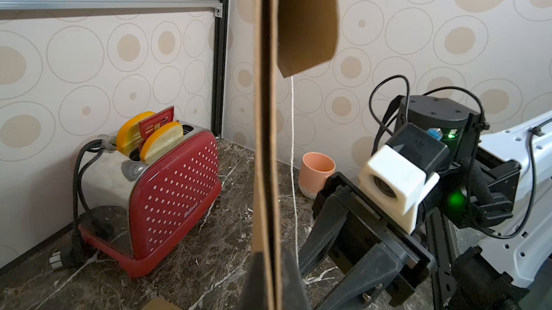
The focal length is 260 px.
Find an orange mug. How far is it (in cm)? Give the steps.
Pixel: (317, 168)
Edges: (300, 190), (325, 155)
Size in the image = sqrt((325 - 300)^2 + (190 - 155)^2) = 43 px
Actual size: about 11.4 cm
Distance = focal length * actual size / size in the image = 260 * 11.4 / 43 = 68.9 cm
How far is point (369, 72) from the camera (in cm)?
70.9
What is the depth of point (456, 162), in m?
0.24
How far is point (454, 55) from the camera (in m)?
0.62
